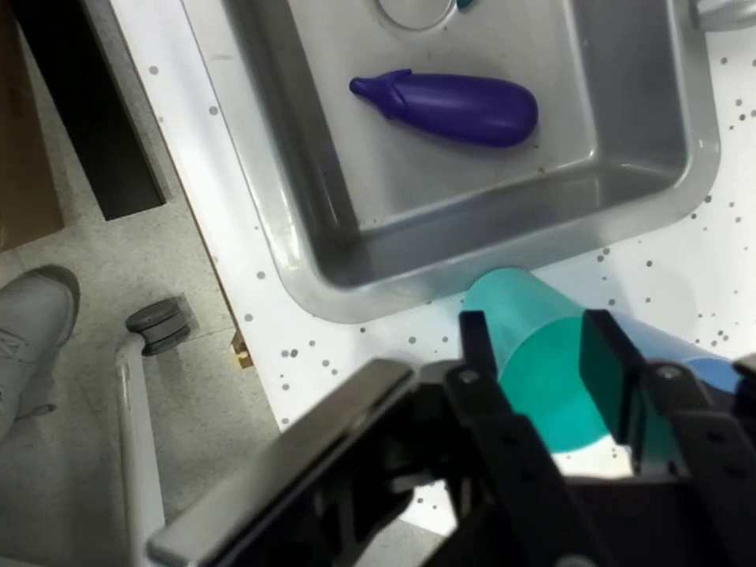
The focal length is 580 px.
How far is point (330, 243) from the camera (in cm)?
24.6
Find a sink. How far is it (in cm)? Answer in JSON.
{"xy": [432, 291], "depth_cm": 22.2}
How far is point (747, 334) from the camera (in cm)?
26.1
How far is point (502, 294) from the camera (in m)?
0.204
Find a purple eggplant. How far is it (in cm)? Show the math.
Location: (456, 110)
Endpoints: (352, 93), (537, 119)
Apparent size = sqrt((537 - 352)^2 + (119 - 93)^2) = 187 px
True size ≈ 8.4 cm
Distance from the camera = focal length * true size / apparent size = 580 * 8.4 / 187 = 26.1 cm
